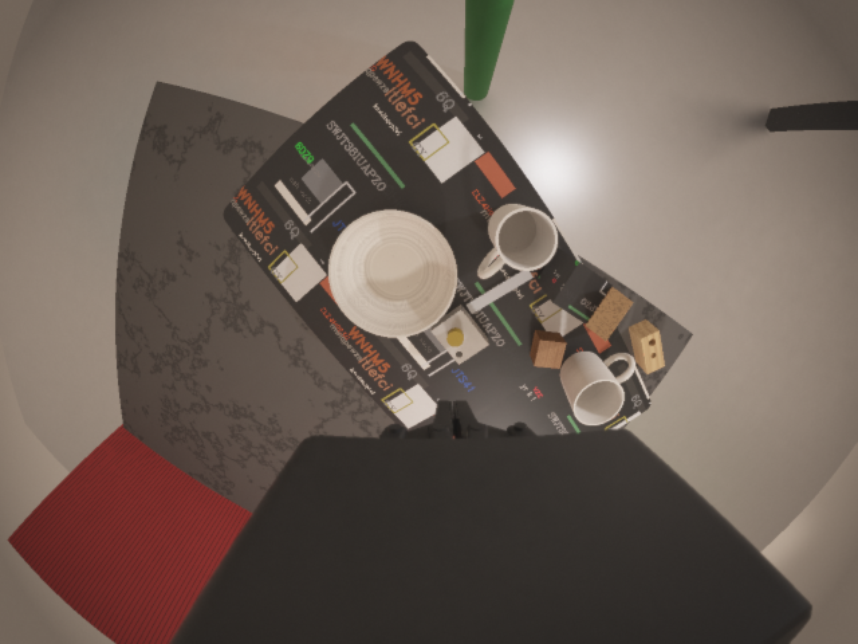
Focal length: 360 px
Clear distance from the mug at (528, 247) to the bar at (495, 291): 22mm
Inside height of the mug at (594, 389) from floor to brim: 86mm
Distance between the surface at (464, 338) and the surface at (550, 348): 119mm
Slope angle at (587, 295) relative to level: 0 deg
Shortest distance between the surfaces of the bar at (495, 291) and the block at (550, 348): 71mm
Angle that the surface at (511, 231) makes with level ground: 0 deg
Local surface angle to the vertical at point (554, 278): 0 deg
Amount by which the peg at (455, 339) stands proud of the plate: 14mm
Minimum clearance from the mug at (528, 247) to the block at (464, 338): 63mm
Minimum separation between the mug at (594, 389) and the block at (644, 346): 20mm
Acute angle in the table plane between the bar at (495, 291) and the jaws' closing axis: 34 deg
